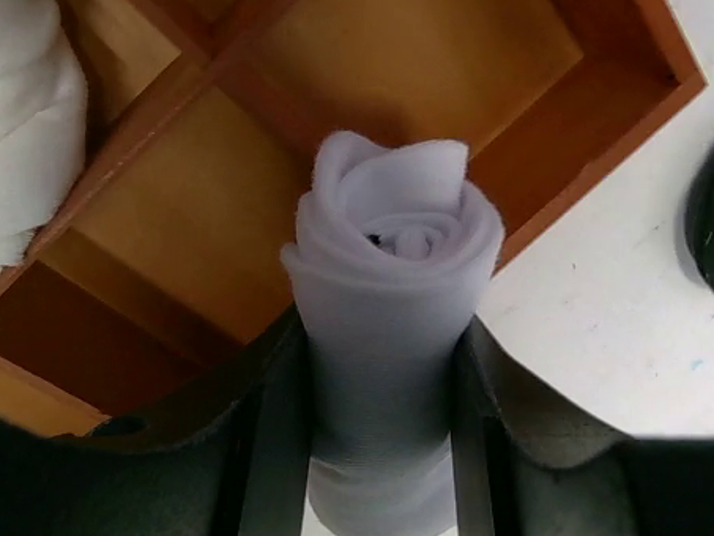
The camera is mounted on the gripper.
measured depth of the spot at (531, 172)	0.172 m
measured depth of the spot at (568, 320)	0.246 m
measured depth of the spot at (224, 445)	0.072 m
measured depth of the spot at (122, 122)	0.157 m
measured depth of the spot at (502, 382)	0.095 m
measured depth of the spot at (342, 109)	0.183 m
